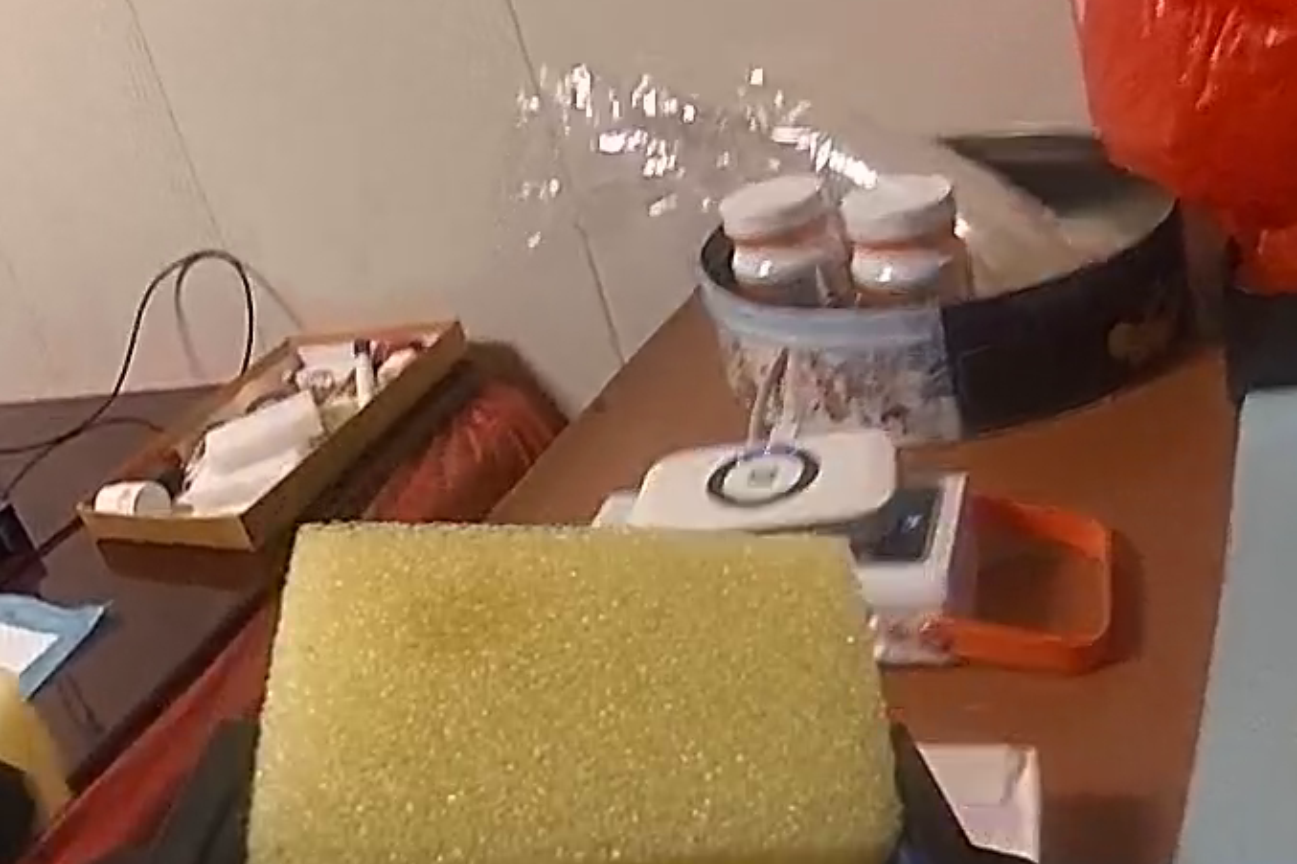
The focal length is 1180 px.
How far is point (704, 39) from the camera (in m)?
0.766
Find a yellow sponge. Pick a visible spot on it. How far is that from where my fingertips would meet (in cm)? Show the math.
Where the fingertips would meet: at (570, 764), depth ≈ 12.9 cm
Yellow sponge: at (545, 755), depth ≈ 10.1 cm
Ahead = object depth - fingertip depth = 10.1 - 12.9 = -2.8 cm
Right of the fingertips ≈ -0.2 cm
Down from the fingertips ≈ -0.9 cm
Distance = sqrt(ahead^2 + right^2 + down^2) = sqrt((-2.8)^2 + (-0.2)^2 + (-0.9)^2) = 2.9 cm
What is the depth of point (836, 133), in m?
0.624
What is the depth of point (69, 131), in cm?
111.6
